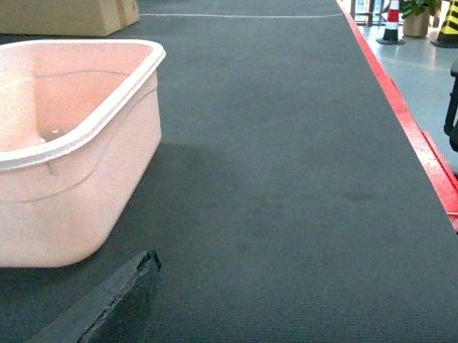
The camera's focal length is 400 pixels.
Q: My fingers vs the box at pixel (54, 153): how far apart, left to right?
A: left: 178 millimeters
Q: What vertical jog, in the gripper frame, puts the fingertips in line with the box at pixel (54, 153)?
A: down: 66 millimeters
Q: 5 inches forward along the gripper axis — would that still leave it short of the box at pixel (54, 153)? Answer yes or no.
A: yes
